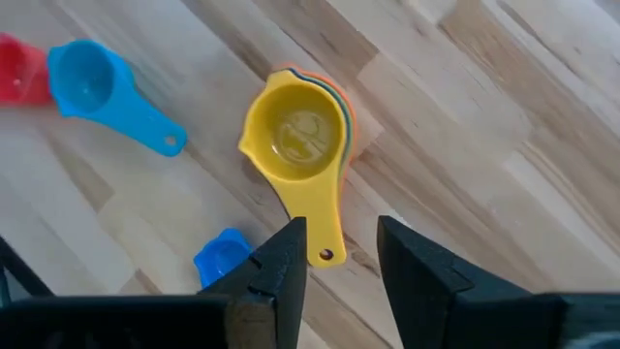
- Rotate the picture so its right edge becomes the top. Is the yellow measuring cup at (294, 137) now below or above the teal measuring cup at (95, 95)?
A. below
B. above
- B
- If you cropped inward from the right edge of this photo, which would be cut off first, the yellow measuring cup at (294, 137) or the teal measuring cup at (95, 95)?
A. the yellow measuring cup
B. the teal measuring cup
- A
